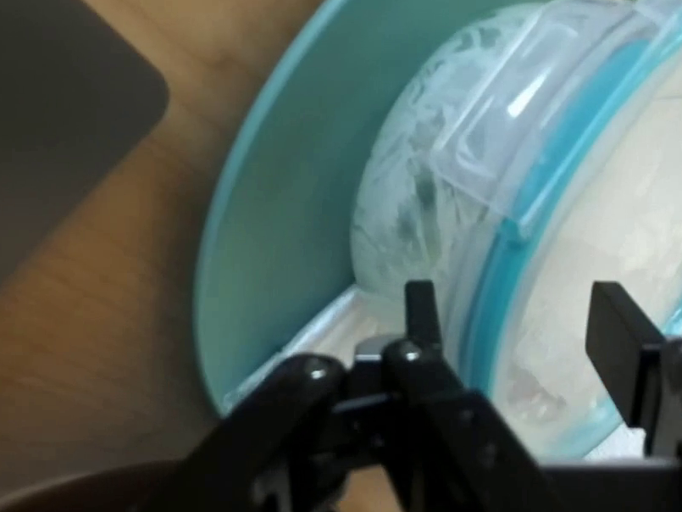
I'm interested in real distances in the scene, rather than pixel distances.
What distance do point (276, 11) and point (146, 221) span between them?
0.069m

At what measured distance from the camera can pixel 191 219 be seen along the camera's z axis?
0.623 ft

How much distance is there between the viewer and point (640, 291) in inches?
8.93

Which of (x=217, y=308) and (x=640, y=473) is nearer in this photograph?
(x=640, y=473)

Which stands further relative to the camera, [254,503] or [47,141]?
[47,141]

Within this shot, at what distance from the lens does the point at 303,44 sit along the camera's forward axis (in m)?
0.163

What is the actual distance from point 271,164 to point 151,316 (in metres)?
0.063

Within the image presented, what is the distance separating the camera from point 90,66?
0.139m

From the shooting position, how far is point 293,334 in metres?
0.232

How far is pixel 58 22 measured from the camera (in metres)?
0.130

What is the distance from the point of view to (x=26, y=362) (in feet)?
0.600

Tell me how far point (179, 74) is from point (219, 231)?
0.143ft

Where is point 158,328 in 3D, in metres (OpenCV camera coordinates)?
(-0.058, 0.023, 0.205)

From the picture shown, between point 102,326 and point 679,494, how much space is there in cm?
16.0

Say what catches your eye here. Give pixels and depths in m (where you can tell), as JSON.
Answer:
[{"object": "teal tray", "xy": [267, 174], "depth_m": 0.182}, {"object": "bowl", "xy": [402, 198]}]

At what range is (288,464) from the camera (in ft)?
0.321

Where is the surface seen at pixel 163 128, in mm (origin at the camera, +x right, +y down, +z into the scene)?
(-46, -34, 168)

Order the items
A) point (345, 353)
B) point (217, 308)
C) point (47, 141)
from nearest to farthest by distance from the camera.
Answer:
point (47, 141), point (217, 308), point (345, 353)
